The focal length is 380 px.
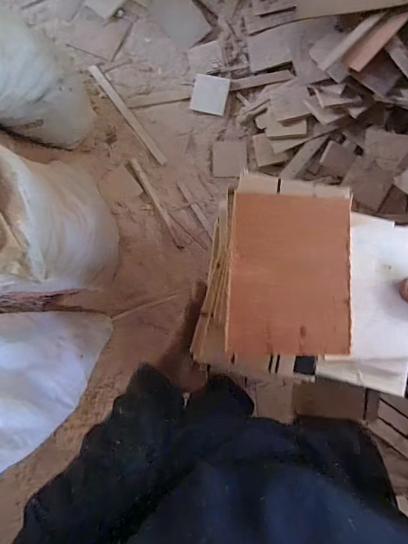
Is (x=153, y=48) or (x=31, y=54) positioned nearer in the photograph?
(x=31, y=54)

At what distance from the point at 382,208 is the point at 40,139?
1.062 metres

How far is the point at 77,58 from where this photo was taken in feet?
4.594

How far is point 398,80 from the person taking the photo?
1.049 meters

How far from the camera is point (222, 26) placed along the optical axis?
127.9 centimetres

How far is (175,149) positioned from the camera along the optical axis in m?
1.337

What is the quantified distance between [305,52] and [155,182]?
661 millimetres

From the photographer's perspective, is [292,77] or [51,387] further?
[292,77]

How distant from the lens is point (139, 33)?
134.8cm

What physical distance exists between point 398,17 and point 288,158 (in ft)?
1.688

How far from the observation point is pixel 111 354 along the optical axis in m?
1.281

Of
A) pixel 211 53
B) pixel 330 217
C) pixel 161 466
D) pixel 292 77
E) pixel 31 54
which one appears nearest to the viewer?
pixel 330 217

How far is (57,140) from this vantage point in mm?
1187

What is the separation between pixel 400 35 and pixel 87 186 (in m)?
1.046

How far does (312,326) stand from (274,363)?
4.6cm

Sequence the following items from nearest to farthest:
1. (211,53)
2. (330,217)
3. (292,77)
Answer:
1. (330,217)
2. (292,77)
3. (211,53)

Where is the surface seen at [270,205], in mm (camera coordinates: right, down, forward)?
(52, -54, 284)

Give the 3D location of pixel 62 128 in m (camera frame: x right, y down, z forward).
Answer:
(-0.439, -0.463, 1.180)

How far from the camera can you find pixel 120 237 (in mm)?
1264

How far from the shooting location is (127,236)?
127.6 centimetres

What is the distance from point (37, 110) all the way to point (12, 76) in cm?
13.4

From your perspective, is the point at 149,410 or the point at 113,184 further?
the point at 113,184

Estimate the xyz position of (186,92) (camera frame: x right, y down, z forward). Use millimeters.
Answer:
(-60, -669, 1327)
